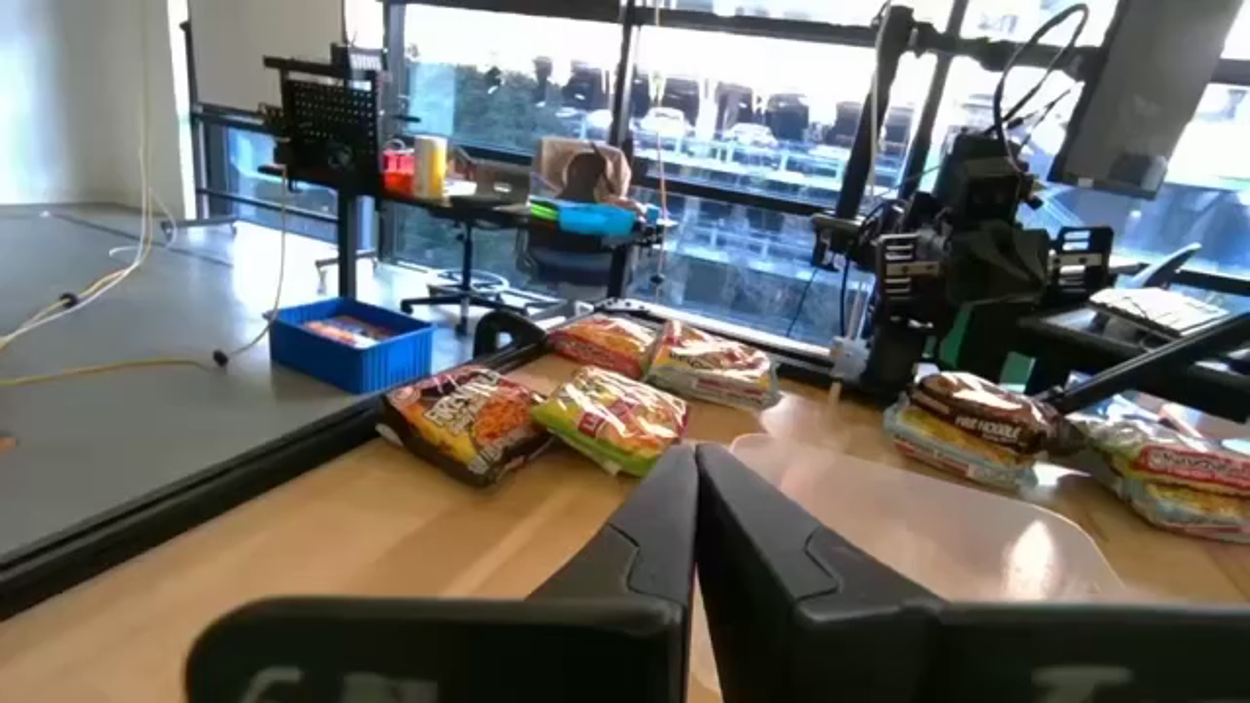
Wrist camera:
Which side edge of the image does the black Maruchan noodle packet at (458, 420) fail to be nearer to than the lime chili shrimp packet at (713, 370), left or right? Answer in JSON. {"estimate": "right"}
Which way would you flick the lime chili shrimp packet at (713, 370), right or left from the camera's view, to shrink its gap to the black Maruchan noodle packet at (458, 420)? Answer in JSON. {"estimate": "left"}
